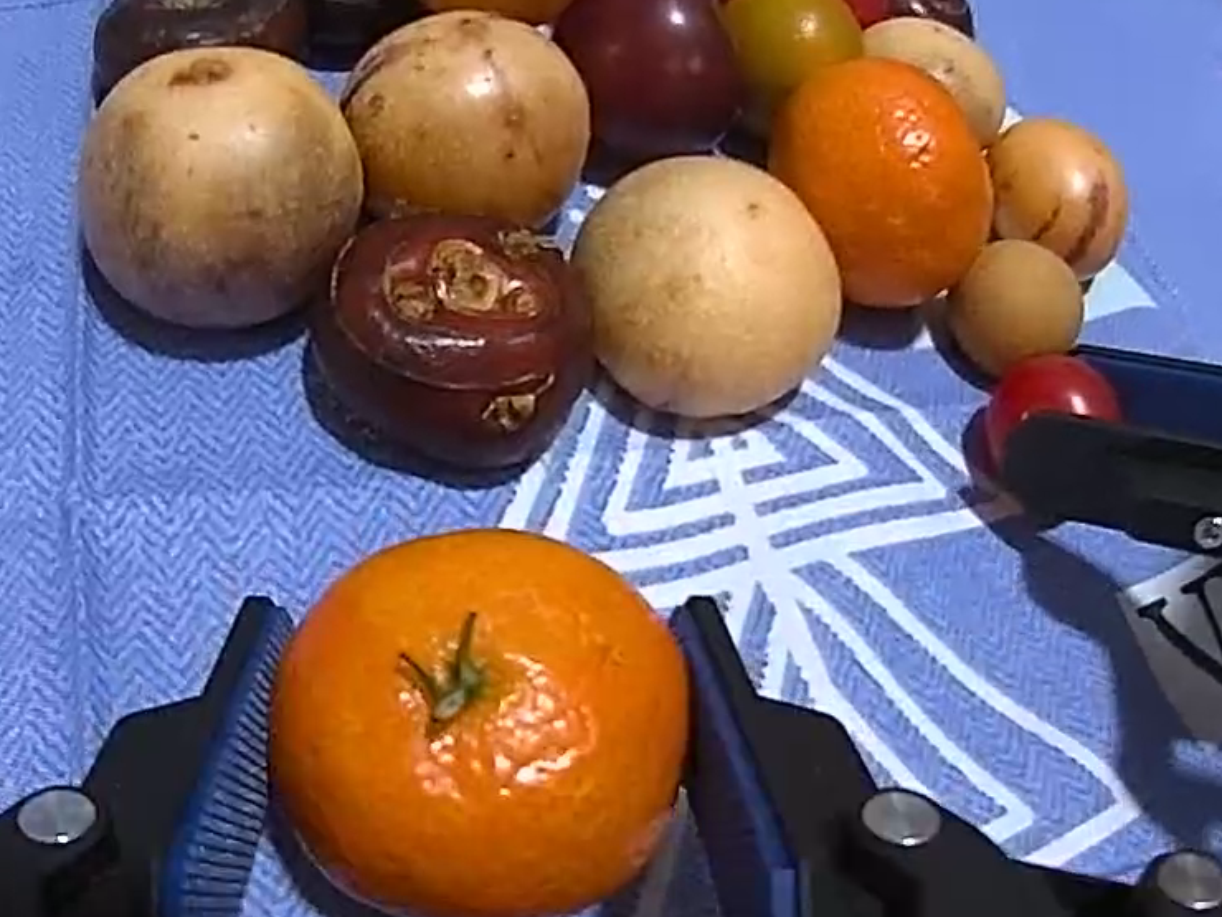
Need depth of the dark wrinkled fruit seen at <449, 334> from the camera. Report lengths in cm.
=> About 14.2 cm.
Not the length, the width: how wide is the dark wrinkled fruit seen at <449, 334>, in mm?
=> About 41 mm.
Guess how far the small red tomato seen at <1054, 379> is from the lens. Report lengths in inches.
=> About 6.3 in.
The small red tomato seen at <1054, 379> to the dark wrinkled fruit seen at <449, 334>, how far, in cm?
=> About 10.8 cm.
